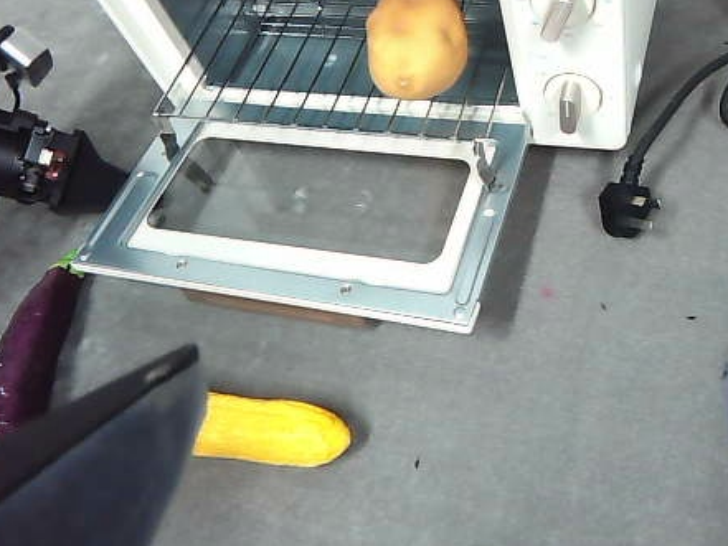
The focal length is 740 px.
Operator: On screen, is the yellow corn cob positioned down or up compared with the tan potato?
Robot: down
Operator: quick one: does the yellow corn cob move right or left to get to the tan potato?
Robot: right
